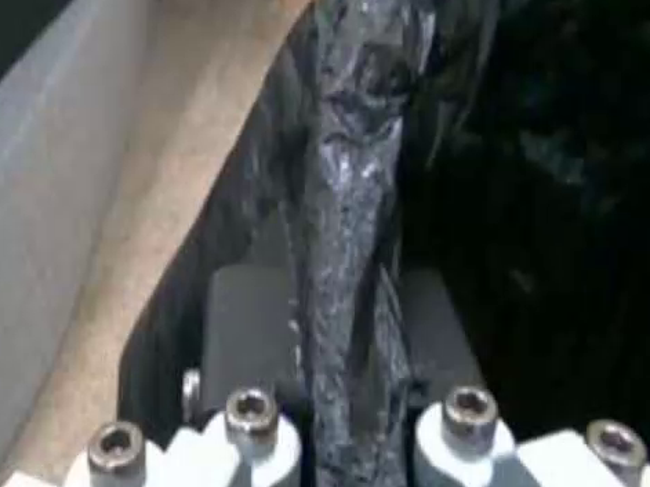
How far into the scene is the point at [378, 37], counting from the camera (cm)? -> 11.2 cm
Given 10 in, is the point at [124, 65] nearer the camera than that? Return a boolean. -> false
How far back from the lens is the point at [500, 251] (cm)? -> 19.5 cm
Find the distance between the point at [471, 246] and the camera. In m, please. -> 0.193 m
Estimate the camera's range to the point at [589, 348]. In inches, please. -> 8.4 in
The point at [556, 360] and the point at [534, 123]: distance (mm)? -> 63 mm
